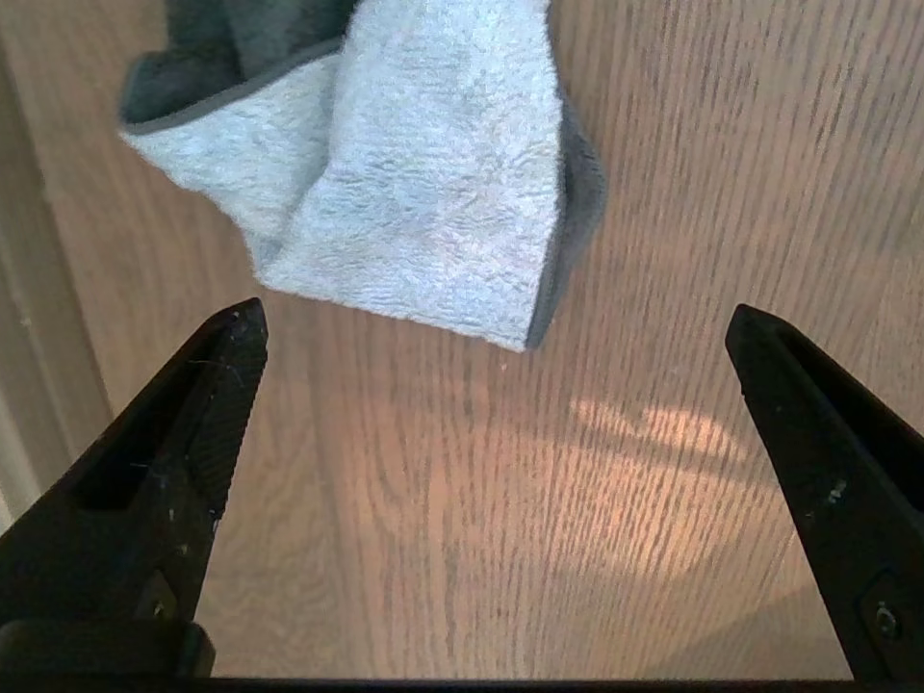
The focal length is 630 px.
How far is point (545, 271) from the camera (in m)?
0.251
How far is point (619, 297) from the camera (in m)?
0.270
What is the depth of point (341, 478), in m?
0.337
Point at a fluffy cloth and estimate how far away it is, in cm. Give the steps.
Position in the image: (383, 145)
Edges: (168, 175), (602, 175)
Span in the image = 602 - 168 = 434 px
Physical span ~ 15.9 cm
Distance from the camera = focal length * physical span / span in the image = 630 * 15.9 / 434 = 23.1 cm
